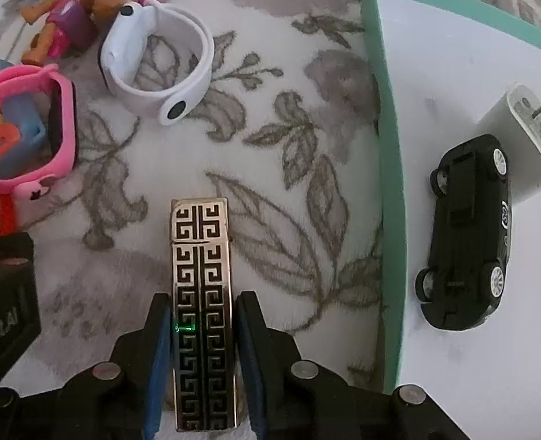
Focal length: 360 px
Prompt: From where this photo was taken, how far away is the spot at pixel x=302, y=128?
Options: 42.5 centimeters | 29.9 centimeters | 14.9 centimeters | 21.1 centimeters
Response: 14.9 centimeters

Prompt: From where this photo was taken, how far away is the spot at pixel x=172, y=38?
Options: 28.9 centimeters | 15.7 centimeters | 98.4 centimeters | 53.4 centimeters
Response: 15.7 centimeters

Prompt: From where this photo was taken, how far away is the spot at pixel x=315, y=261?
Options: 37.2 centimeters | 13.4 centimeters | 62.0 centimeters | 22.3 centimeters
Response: 13.4 centimeters

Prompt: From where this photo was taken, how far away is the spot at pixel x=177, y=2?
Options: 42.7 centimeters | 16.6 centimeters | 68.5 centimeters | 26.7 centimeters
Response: 16.6 centimeters

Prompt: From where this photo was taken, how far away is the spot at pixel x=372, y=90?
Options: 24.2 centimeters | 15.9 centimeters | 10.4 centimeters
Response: 15.9 centimeters

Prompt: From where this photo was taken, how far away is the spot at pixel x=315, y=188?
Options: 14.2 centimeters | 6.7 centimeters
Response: 14.2 centimeters

